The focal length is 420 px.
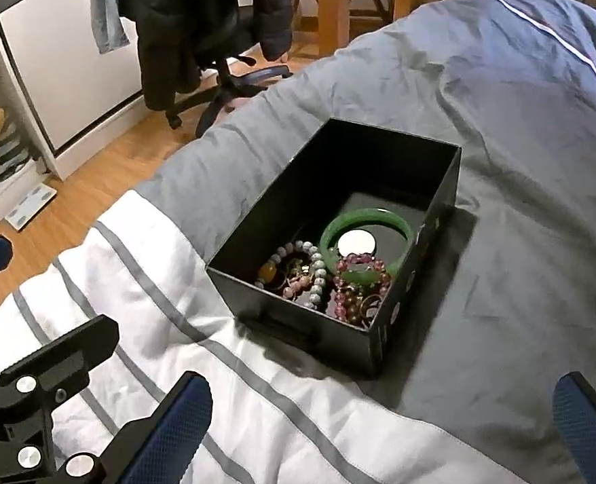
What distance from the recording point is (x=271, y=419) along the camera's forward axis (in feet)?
0.78

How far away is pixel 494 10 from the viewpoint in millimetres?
441

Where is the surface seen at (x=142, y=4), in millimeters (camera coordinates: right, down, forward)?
(-533, -748, 1128)

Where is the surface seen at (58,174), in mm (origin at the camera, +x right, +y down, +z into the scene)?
(-1169, -326, 1773)

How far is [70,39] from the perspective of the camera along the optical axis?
1594mm

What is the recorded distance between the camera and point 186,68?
137.0 centimetres

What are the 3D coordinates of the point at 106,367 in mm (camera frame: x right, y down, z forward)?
(-136, 83, 260)

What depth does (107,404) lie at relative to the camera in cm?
25.5

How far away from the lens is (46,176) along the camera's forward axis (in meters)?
1.84

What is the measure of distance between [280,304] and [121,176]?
63.48 inches

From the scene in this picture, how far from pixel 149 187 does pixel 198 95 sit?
153.1 cm

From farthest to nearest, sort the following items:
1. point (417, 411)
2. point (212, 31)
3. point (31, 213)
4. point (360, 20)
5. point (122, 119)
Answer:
point (360, 20) → point (122, 119) → point (31, 213) → point (212, 31) → point (417, 411)

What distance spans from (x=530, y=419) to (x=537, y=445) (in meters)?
0.02

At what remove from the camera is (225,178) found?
0.37 meters

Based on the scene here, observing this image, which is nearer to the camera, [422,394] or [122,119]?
[422,394]

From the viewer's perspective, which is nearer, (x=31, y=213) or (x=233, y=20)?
(x=233, y=20)

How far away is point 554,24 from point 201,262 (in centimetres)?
52.4

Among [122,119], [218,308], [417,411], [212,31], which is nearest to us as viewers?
[417,411]

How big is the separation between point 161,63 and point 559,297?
54.45 inches

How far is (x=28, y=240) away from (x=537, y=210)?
182.4 centimetres

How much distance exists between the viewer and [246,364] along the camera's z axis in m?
0.27

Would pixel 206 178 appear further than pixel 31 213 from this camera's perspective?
No

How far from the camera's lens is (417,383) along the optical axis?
9.62 inches
